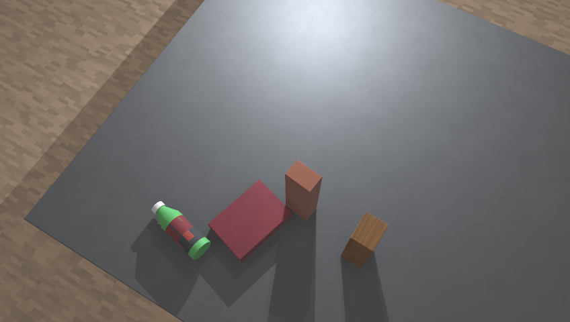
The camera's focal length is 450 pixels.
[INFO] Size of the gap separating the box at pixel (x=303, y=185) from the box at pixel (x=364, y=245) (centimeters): 10.4
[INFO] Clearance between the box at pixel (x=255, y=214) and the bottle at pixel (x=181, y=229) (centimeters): 2.1
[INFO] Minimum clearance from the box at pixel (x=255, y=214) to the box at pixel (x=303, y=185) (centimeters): 0.8
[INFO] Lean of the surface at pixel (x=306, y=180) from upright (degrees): 90
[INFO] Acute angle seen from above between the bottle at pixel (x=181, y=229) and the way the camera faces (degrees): 46
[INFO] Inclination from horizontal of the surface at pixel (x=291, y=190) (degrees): 90
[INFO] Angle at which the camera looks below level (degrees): 67
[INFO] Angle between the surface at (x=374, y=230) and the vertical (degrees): 90
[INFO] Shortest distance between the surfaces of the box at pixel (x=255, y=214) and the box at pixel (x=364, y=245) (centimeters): 14.0
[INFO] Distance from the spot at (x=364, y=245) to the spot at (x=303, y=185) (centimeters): 16.0
